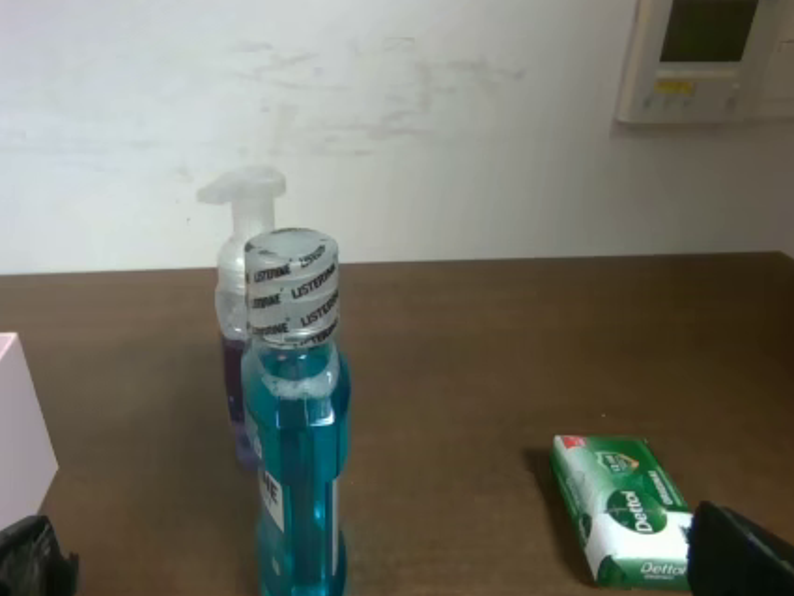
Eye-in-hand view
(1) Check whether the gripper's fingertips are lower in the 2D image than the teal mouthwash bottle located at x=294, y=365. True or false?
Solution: True.
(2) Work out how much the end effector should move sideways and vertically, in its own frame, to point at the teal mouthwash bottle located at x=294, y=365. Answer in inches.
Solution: The in-plane displacement from the gripper axis to the teal mouthwash bottle located at x=294, y=365 amounts to 0.8 inches to the left and 1.0 inches down.
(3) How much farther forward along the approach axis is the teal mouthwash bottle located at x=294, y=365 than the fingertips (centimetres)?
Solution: 10.8 centimetres.
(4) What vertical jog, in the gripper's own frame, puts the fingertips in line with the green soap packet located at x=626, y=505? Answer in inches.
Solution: In the gripper frame, the vertical correction needed to align with the green soap packet located at x=626, y=505 is 5.1 inches down.
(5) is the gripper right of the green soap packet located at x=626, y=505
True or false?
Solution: false
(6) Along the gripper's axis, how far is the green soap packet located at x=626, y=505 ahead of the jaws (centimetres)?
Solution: It's 16.1 centimetres.
